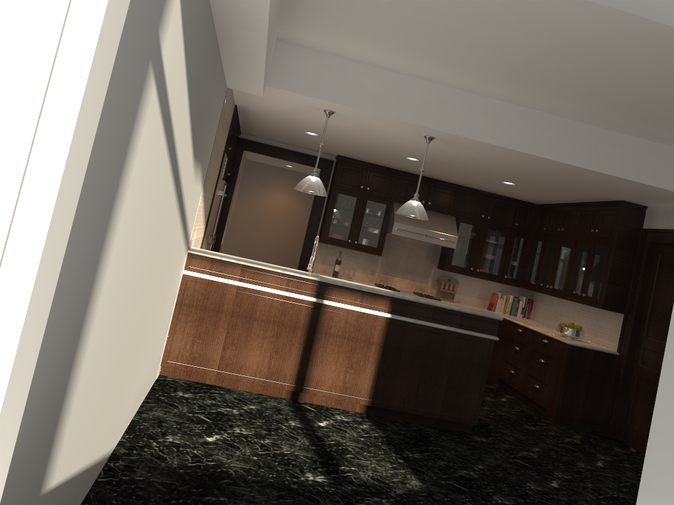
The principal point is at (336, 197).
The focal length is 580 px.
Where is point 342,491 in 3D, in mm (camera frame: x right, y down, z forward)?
(33, 1751, 3459)

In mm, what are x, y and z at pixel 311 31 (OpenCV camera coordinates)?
(-204, -1310, 4570)

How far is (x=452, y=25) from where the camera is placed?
3.83 m

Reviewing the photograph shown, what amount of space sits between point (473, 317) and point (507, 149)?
1560 millimetres

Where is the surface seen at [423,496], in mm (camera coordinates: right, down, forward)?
(544, 1880, 3649)

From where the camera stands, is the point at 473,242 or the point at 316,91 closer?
the point at 316,91

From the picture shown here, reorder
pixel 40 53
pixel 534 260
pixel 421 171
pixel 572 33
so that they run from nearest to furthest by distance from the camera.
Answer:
pixel 40 53
pixel 572 33
pixel 421 171
pixel 534 260

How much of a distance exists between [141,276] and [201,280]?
2.06m

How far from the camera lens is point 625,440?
621 centimetres

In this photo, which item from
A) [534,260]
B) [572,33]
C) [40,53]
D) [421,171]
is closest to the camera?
[40,53]

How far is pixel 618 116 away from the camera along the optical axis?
194 inches

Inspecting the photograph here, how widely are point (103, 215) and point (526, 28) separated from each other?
284 cm

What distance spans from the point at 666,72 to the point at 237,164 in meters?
5.71

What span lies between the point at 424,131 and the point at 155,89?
138 inches

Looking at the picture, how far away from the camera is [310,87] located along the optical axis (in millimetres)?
5015

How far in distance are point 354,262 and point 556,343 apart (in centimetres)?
296

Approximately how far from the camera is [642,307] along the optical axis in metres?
6.43

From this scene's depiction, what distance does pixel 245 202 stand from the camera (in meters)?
11.7

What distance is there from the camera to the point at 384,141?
6.33m

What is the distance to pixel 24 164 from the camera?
1.08 m

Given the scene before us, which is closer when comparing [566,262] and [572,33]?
[572,33]

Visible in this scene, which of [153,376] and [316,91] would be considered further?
[316,91]

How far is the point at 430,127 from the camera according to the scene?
5.15 meters
